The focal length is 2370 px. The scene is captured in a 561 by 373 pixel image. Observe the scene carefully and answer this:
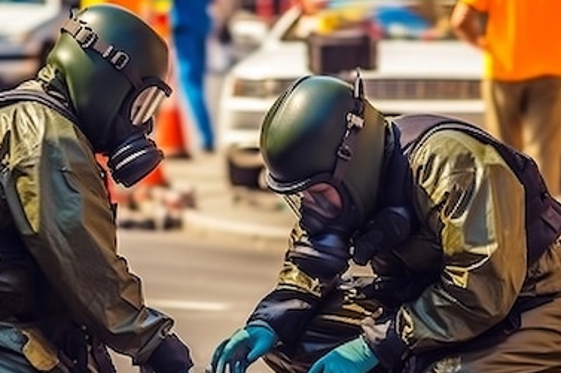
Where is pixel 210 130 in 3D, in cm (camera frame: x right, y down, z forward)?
(-63, -51, 2138)

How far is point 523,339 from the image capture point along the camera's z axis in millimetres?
7552

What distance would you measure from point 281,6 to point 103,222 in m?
41.4

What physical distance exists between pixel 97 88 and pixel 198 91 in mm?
13429

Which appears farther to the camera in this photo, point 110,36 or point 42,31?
point 42,31

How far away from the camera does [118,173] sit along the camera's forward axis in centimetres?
749

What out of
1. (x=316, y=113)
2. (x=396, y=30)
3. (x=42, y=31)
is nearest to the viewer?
(x=316, y=113)

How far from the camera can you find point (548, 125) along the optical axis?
15109 mm

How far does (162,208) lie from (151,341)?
29.4 ft

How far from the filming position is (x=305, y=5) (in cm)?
1850

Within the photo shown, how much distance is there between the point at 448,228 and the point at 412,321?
0.33 m

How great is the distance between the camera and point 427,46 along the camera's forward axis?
17595 millimetres

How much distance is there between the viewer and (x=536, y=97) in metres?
15.1

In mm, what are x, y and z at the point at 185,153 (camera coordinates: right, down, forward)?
(-832, -286, 20717)

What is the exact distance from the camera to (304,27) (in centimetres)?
1834

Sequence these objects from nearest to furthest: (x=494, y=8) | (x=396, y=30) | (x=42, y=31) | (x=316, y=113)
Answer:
(x=316, y=113) < (x=494, y=8) < (x=396, y=30) < (x=42, y=31)

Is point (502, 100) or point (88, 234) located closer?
point (88, 234)

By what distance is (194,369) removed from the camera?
9.96m

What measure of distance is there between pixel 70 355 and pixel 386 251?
108 cm

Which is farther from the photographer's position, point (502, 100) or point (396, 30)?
point (396, 30)

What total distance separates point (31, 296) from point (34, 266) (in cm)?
11

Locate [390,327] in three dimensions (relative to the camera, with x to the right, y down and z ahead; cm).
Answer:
(35, 45, 754)

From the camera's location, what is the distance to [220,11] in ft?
152
